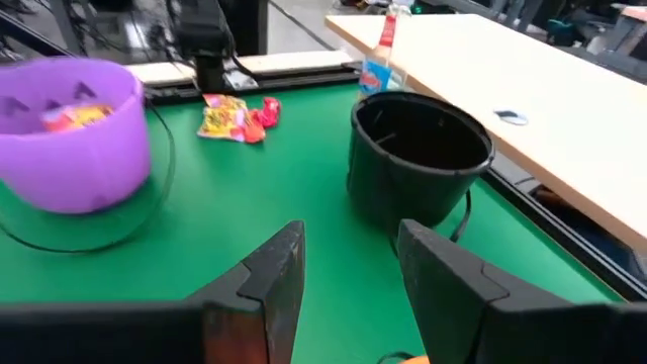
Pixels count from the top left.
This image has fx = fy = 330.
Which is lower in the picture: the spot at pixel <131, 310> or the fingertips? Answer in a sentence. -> In the picture, the spot at pixel <131, 310> appears lower than the fingertips.
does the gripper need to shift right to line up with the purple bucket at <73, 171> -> no
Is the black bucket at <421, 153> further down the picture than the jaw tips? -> No.
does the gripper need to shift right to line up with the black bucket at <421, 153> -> yes
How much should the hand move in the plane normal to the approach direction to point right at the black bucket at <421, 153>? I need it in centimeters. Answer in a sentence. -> Move the gripper 14.0 centimeters to the right and 8.2 centimeters down.
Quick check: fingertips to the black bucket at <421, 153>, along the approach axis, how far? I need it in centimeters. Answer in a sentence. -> The axial distance from the jaws to the black bucket at <421, 153> is 38.8 centimeters.
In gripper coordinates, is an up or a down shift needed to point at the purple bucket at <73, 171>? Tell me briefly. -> Move the gripper down.
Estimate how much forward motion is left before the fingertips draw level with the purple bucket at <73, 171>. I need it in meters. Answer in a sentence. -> The fingertips would draw level with the purple bucket at <73, 171> after a forward move of 0.225 meters.
